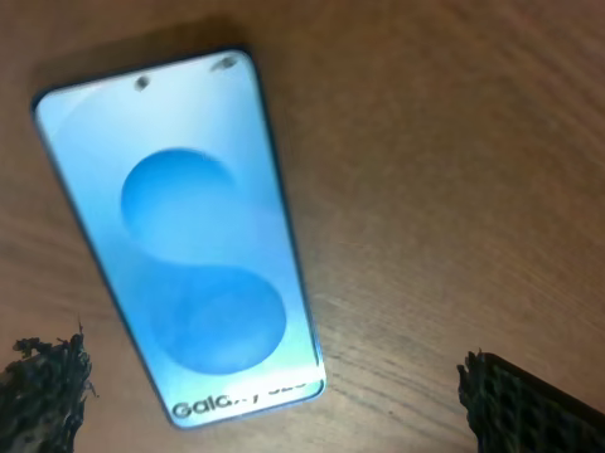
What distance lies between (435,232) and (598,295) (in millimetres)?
112

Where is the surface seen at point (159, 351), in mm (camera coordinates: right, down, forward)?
(-62, 55, 175)

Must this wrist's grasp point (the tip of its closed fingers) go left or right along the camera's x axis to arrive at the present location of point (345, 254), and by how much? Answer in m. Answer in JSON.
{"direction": "right", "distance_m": 0.025}

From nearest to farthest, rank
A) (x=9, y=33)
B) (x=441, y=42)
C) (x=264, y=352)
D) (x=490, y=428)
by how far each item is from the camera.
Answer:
(x=490, y=428) < (x=9, y=33) < (x=441, y=42) < (x=264, y=352)

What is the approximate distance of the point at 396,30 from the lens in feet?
0.507

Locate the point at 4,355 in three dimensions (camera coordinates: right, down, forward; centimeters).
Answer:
(-12.8, 5.5, 16.8)

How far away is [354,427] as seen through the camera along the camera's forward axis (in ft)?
0.744

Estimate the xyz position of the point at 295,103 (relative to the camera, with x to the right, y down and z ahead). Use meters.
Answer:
(-0.003, -0.047, 0.156)

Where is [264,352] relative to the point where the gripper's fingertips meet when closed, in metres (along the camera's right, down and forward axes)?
(-0.012, 0.024, 0.090)

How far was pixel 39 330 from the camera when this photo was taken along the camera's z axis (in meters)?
0.167

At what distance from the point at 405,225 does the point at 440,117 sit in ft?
0.159

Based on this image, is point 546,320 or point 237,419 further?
point 546,320

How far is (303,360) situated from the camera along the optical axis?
0.191 meters

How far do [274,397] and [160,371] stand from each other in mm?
55

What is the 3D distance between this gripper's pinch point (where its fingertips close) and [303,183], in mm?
90

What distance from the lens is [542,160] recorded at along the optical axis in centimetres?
18.9

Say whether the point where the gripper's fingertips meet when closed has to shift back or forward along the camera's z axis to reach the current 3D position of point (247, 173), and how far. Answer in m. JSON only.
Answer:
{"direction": "forward", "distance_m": 0.058}

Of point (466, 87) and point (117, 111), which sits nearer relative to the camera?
point (117, 111)

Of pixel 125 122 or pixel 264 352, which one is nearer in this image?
pixel 125 122

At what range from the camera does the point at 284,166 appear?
0.539 feet

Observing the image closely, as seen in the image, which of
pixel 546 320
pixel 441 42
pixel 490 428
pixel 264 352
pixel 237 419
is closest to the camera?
pixel 490 428

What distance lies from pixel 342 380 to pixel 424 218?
0.308 feet

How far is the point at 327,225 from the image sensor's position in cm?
17.8

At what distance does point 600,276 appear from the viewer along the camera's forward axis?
223 mm

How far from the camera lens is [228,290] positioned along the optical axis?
0.558ft

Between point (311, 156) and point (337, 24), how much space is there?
1.93 inches

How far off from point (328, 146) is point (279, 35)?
4.5cm
